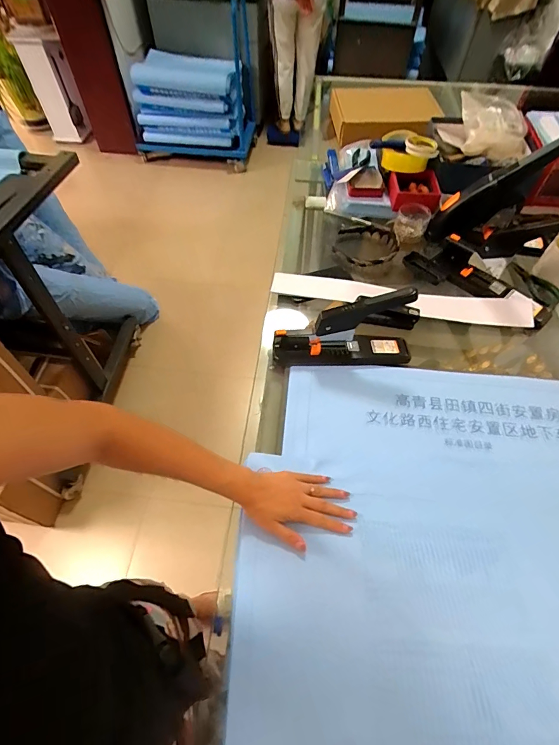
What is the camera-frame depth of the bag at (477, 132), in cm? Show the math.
Edges: (434, 127), (527, 127)
Actual size across the view: about 27.4 cm
Size in pixels = 527 - 434 = 93 px
Focal length: about 380 px
Depth = focal length * actual size / size in pixels = 380 * 27.4 / 93 = 112.0 cm
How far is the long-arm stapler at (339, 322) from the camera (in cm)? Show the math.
Edges: (272, 348), (407, 345)
Actual size across the view: about 26.3 cm
Size in pixels = sqrt((407 - 272)^2 + (348 - 345)^2) = 135 px
Depth = focal length * actual size / size in pixels = 380 * 26.3 / 135 = 74.0 cm
